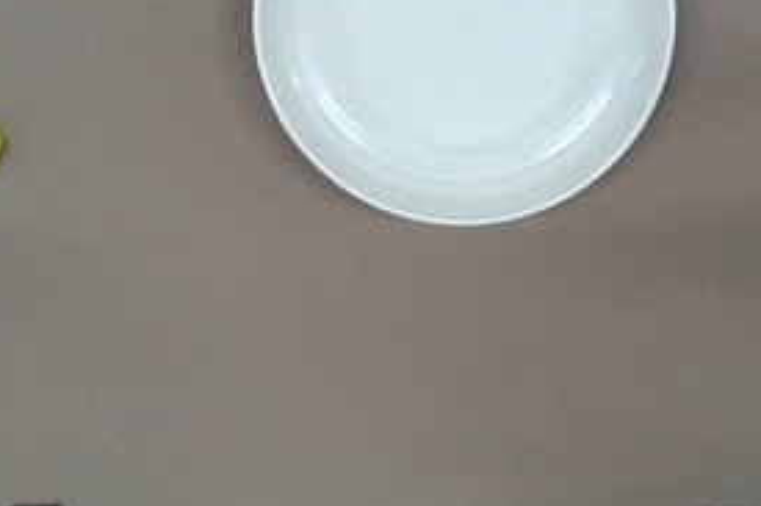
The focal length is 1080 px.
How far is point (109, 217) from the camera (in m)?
0.549
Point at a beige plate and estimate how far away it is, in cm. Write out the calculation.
Location: (466, 15)
Opposite edges: (253, 17), (676, 17)
Apparent size = 676 - 253 = 423 px
True size ≈ 19.8 cm
Depth = focal length * true size / apparent size = 1080 * 19.8 / 423 = 50.6 cm
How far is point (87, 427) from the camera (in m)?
0.584
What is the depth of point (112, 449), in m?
0.588
